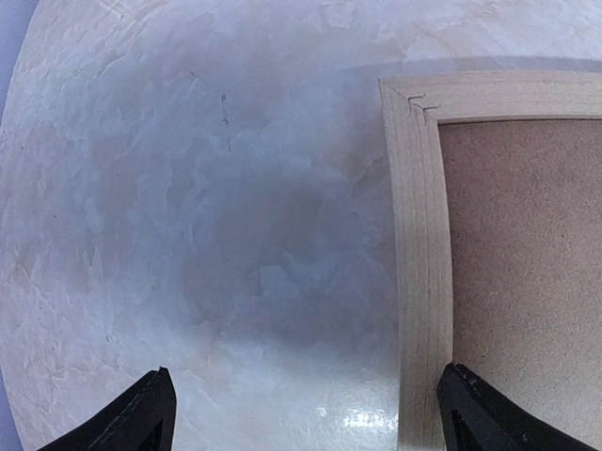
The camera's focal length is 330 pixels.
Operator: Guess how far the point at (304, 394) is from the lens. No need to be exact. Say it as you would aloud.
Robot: One hundred thirty-five millimetres.
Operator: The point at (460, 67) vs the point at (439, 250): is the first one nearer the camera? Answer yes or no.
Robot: No.
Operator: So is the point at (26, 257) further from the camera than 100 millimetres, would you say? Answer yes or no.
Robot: Yes.
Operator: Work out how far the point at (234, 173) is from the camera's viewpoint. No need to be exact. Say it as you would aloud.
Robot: One hundred fifty millimetres.
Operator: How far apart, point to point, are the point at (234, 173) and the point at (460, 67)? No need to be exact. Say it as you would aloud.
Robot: One hundred thirteen millimetres.
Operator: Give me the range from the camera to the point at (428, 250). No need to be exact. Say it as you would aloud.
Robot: One hundred one millimetres.
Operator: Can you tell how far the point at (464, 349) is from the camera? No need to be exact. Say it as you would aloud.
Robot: One hundred millimetres.
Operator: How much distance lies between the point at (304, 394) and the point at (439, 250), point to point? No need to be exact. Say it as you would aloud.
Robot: Eighty-seven millimetres.
